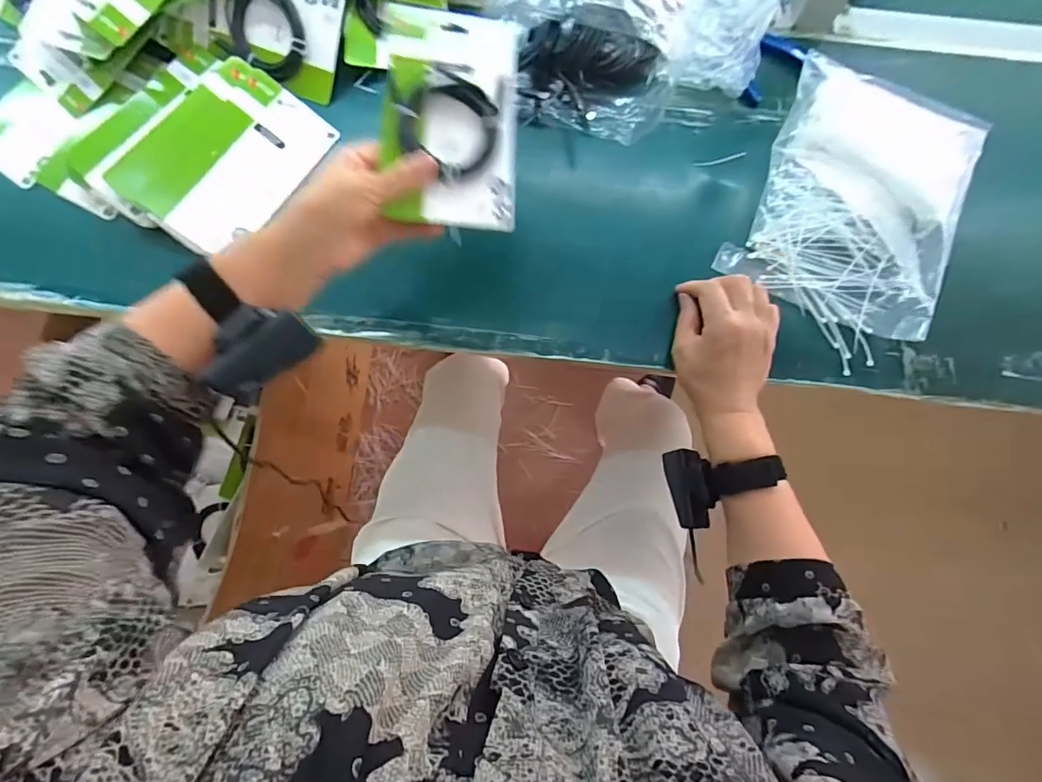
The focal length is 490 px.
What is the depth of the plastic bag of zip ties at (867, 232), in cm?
48.2
